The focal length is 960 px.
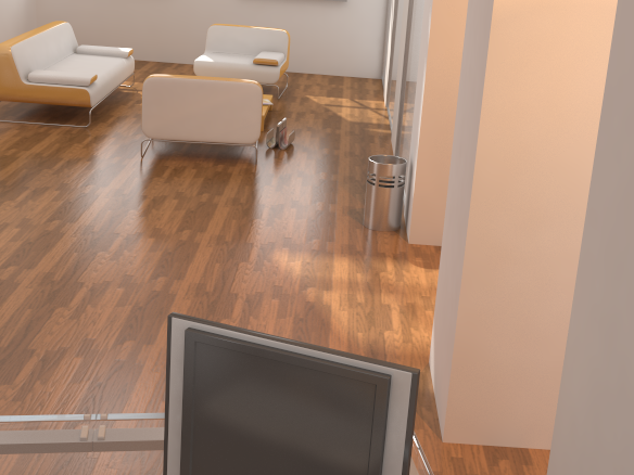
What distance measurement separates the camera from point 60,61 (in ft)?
30.5

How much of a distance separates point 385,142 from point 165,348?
459cm

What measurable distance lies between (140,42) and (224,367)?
10.5 metres

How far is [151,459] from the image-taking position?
7.28 ft

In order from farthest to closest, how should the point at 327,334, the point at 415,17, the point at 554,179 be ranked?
the point at 415,17, the point at 327,334, the point at 554,179

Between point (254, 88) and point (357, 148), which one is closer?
point (254, 88)

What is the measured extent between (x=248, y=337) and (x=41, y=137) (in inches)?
256

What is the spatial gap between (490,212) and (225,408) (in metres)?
1.81

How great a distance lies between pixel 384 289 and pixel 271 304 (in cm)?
67

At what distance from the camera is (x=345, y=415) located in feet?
6.04

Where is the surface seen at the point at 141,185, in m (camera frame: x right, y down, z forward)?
(-1.23, -0.37, 6.83)

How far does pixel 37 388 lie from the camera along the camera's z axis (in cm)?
402

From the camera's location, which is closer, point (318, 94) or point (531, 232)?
point (531, 232)

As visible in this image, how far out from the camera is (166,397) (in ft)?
6.57

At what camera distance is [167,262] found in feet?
17.9

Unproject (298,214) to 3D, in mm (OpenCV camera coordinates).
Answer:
(-126, -158, 6454)

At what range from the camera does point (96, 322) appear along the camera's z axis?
15.3ft

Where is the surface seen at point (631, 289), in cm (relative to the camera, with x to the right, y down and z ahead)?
(52, 9, 159)

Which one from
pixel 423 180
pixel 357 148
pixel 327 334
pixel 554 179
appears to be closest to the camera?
pixel 554 179

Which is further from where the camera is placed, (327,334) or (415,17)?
(415,17)

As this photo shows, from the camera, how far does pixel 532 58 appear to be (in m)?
3.31

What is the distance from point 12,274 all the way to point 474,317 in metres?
2.66

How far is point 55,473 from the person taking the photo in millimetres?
2147
